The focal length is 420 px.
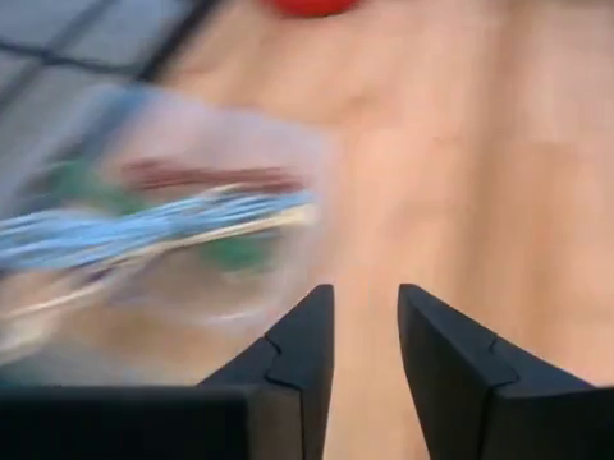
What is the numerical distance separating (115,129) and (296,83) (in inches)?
6.92

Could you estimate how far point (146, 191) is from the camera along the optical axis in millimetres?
358

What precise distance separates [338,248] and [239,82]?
0.724 feet

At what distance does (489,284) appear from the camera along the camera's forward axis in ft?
0.959

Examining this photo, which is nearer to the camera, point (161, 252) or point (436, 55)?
point (161, 252)

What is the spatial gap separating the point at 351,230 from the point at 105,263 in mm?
172

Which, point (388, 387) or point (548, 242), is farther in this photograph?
point (548, 242)

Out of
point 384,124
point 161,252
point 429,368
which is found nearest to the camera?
point 429,368

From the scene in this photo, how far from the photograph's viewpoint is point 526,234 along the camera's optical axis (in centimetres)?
31.1

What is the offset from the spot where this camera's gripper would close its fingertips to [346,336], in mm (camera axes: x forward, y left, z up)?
(172, -11, -53)

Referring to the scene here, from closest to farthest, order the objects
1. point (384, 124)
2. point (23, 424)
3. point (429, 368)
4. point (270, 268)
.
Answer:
point (23, 424)
point (429, 368)
point (270, 268)
point (384, 124)

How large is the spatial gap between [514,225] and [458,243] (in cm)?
4.9

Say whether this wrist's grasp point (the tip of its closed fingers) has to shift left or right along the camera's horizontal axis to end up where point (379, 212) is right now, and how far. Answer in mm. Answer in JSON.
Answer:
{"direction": "right", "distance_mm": 42}

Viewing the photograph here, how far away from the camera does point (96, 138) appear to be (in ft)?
1.124

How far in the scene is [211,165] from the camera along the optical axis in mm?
371

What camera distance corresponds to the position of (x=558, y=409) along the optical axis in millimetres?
42

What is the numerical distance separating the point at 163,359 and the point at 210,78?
0.289m

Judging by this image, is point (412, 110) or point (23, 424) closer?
point (23, 424)

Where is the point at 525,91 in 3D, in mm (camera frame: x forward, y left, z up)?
(395, -215, 137)

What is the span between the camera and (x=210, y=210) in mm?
278

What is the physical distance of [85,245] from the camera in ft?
0.810

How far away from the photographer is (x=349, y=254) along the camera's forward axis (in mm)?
314

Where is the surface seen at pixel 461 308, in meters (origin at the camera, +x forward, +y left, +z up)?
(0.285, -0.109, -0.055)

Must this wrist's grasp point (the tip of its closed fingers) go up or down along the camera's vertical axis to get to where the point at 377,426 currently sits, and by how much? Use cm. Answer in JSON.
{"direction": "down", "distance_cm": 10.0}

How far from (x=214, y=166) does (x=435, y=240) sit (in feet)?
0.655

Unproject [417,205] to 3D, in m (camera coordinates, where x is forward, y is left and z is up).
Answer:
(0.334, -0.091, 0.020)

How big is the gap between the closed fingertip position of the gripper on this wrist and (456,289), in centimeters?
20.7
